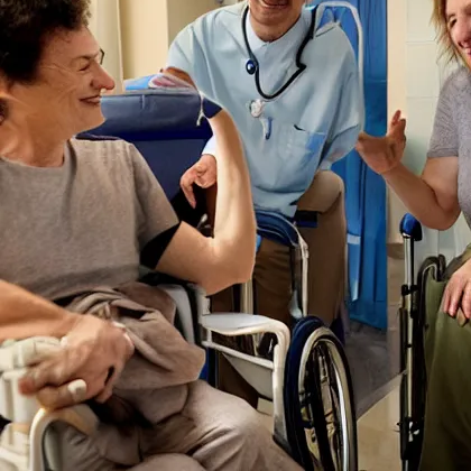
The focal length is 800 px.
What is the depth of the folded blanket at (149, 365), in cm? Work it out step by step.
Edges: (105, 287), (178, 413)
Actual size ≈ 19.4 cm
Apparent size = sqrt((178 - 105)^2 + (413 - 287)^2) = 146 px
Depth = focal length * actual size / apparent size = 800 * 19.4 / 146 = 106.3 cm
